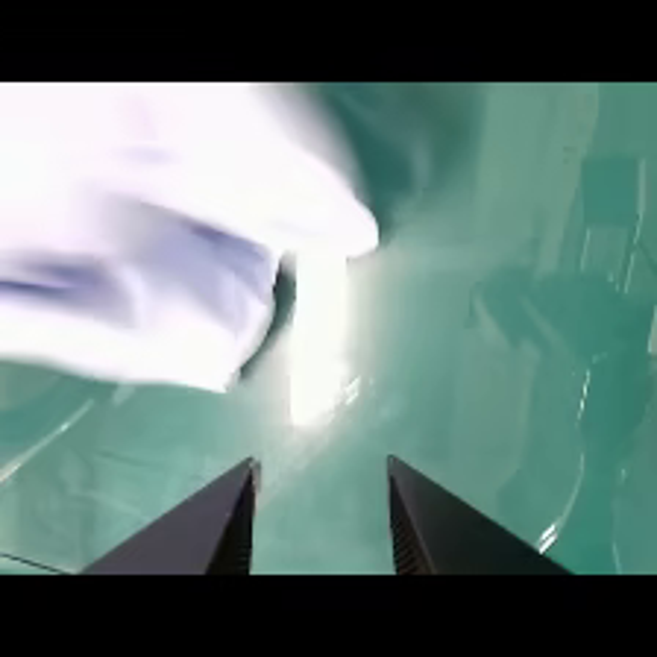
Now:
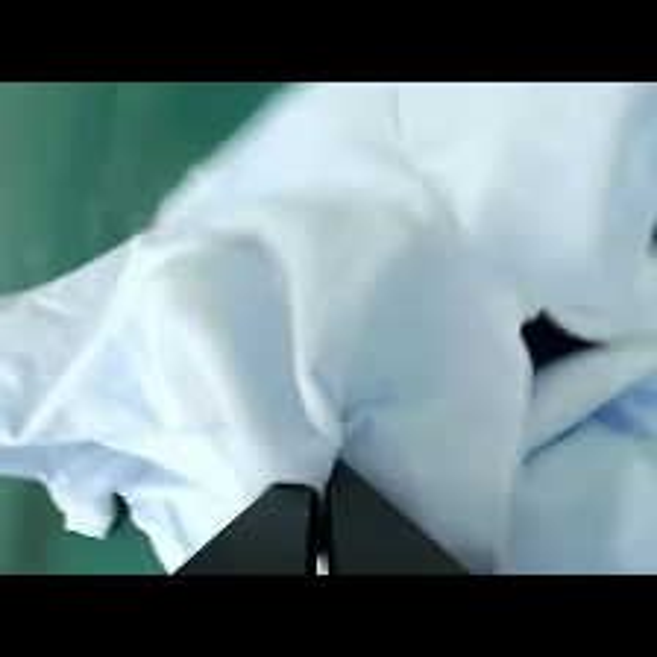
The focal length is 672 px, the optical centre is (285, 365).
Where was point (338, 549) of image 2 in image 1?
on the gripper
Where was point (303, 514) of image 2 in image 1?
on the gripper
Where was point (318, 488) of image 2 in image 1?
on the gripper
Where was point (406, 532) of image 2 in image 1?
on the gripper
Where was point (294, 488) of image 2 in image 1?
on the gripper
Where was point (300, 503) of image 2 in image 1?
on the gripper
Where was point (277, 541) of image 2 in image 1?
on the gripper
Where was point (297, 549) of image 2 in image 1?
on the gripper
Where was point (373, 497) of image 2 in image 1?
on the gripper
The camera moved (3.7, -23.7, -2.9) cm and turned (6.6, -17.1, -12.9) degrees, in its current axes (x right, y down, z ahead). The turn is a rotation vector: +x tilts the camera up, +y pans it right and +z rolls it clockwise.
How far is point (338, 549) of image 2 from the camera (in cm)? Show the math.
In image 1: it moves with the camera, so can't triangulate
Depth: about 11.6 cm
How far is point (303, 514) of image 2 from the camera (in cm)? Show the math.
In image 1: it moves with the camera, so can't triangulate
Depth: about 13.1 cm
